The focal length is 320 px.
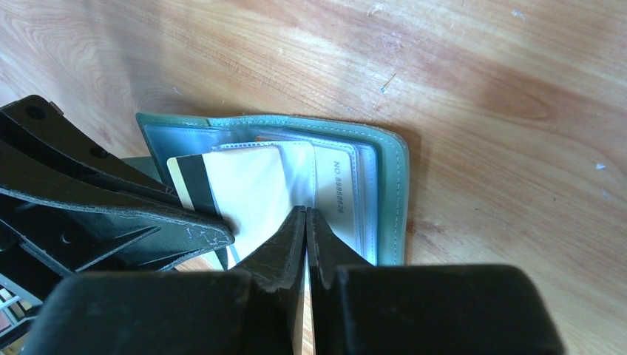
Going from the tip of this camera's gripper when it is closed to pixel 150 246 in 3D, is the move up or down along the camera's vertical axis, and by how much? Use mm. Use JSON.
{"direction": "down", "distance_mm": 20}

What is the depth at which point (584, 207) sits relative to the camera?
0.098 meters

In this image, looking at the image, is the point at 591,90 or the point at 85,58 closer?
the point at 591,90

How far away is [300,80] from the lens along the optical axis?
0.134 m

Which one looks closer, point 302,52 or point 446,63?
point 446,63

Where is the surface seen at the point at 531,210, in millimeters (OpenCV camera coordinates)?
(75, 12, 107)

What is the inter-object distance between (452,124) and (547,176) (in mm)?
33

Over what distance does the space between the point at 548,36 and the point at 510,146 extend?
0.107 feet

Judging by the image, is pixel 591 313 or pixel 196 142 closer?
pixel 591 313

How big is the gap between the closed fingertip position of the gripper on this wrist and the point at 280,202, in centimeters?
1.6

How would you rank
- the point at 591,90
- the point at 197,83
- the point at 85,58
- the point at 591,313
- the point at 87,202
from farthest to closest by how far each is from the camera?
1. the point at 85,58
2. the point at 197,83
3. the point at 87,202
4. the point at 591,313
5. the point at 591,90

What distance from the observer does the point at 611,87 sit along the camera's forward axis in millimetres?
82

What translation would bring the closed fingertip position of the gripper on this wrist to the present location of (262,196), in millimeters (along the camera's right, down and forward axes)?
(-22, -7, 5)

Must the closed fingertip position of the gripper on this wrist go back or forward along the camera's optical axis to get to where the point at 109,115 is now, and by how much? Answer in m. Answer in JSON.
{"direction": "forward", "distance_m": 0.097}

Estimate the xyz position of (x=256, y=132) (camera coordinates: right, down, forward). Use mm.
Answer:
(-25, -21, 150)

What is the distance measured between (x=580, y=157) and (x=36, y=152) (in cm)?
21.8

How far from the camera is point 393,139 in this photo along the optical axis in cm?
11.7

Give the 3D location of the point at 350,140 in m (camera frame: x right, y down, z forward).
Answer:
(0.016, -0.014, 0.126)

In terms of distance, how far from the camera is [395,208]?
128 mm

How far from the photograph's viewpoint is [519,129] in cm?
9.8

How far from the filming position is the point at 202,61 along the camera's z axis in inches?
6.35

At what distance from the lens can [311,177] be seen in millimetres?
139

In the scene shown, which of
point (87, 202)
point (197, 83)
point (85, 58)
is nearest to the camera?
point (87, 202)

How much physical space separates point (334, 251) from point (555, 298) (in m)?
0.091

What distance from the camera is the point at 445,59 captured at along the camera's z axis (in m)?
0.101

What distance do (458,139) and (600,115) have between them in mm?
37

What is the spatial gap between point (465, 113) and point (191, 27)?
132mm
